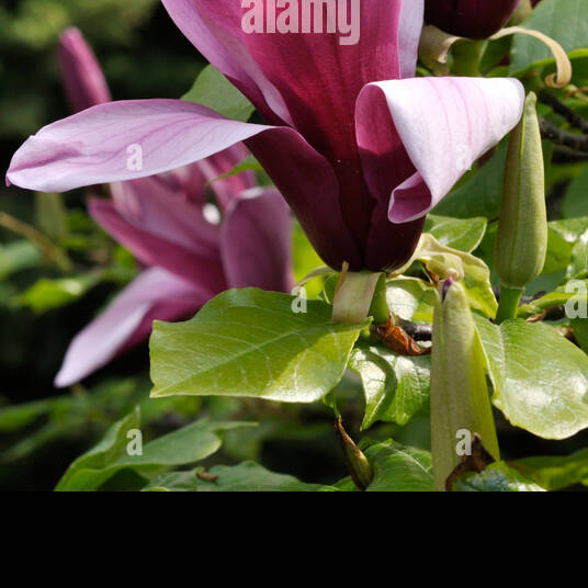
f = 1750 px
Question: Please report the distance between the lens and the green leaf near x=252, y=349.
(A) 43.1 centimetres (B) 22.6 centimetres (C) 156.5 centimetres (D) 82.1 centimetres
Answer: A

